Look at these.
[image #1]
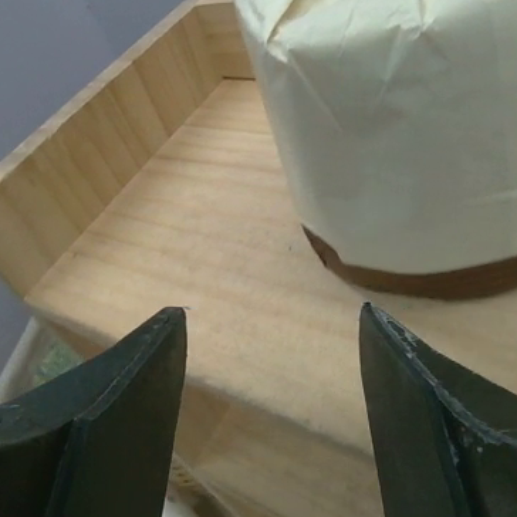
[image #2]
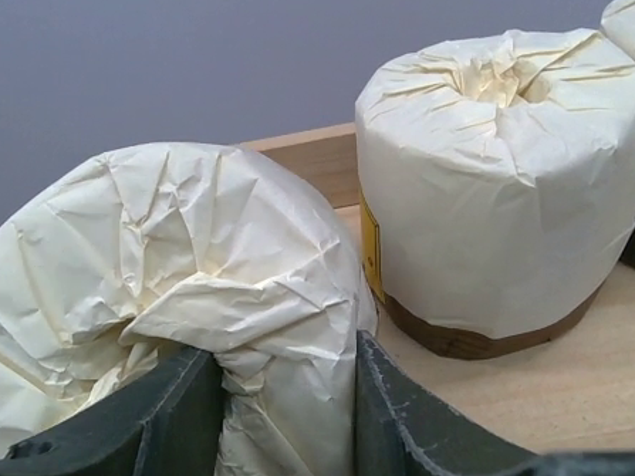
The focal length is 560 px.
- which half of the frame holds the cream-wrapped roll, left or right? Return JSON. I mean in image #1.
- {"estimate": "right"}
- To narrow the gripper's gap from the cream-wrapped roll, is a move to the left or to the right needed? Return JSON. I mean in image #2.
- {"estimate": "right"}
